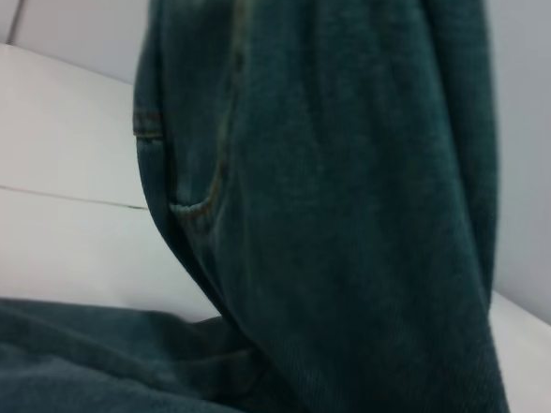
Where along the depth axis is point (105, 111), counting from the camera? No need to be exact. Roughly 72 cm.
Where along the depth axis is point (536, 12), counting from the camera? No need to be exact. Roughly 74 cm.
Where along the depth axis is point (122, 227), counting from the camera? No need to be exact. Roughly 40 cm.
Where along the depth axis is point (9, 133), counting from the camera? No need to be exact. Roughly 48 cm.
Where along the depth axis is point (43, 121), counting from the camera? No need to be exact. Roughly 55 cm.
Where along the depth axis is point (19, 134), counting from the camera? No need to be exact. Roughly 48 cm.
